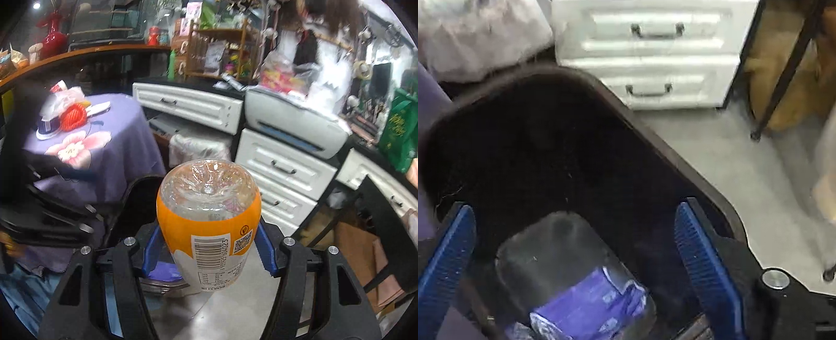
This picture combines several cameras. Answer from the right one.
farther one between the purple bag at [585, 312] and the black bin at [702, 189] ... purple bag
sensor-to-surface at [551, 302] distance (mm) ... 478
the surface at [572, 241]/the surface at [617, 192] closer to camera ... surface at [617, 192]
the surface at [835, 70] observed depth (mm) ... 874
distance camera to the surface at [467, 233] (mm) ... 105
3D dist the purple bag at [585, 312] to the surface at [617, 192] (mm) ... 169
